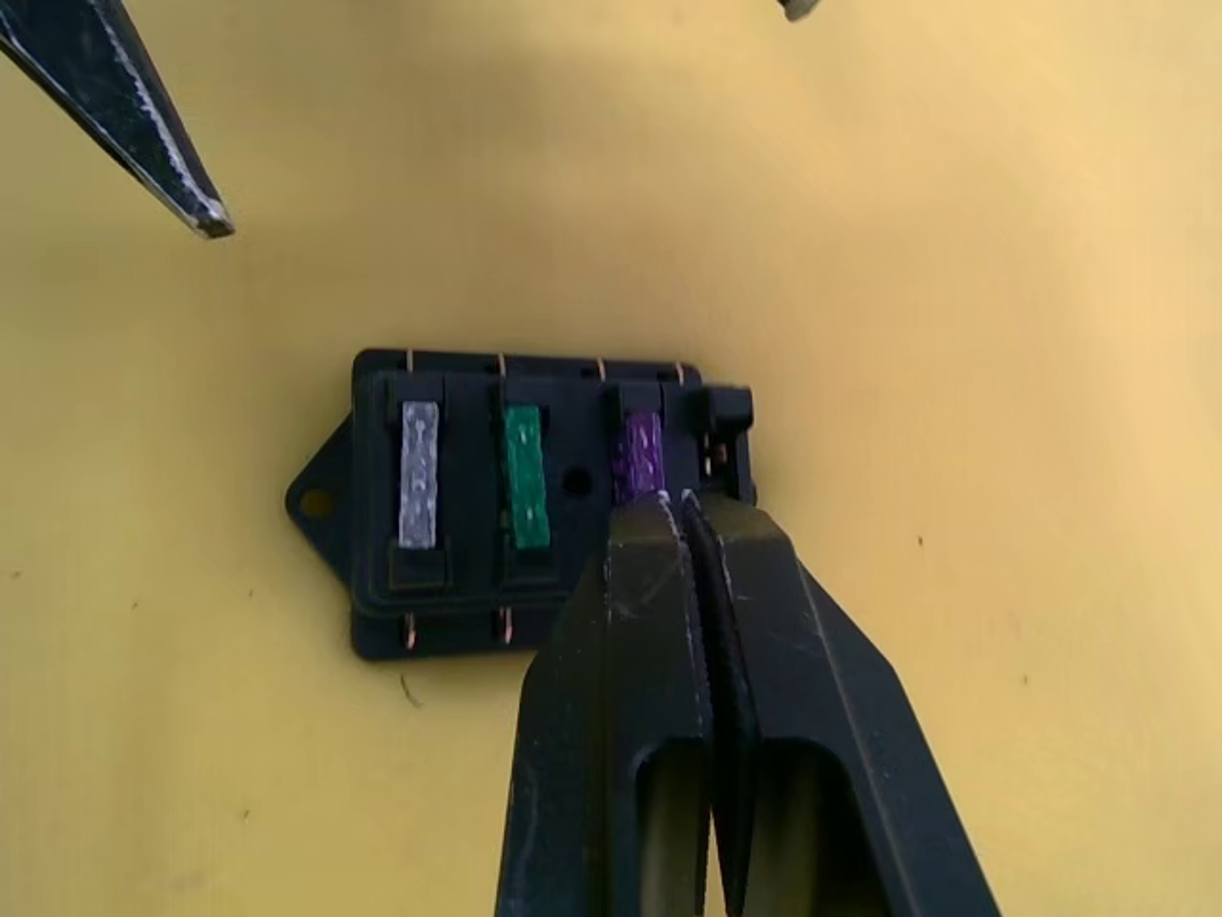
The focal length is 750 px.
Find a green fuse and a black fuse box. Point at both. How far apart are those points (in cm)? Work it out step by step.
Green fuse: at (524, 430), depth ≈ 12.4 cm
Black fuse box: at (468, 593), depth ≈ 11.7 cm
Gap across the image ≈ 2.7 cm
Depth gap = 12.4 − 11.7 = 0.7 cm
Distance = √(gap across the image² + depth gap²) = √(2.7² + 0.7²) = 2.8 cm
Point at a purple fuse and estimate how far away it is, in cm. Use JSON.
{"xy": [638, 463], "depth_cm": 12.8}
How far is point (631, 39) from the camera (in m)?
0.17
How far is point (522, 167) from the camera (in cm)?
15.0
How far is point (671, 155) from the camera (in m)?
0.16
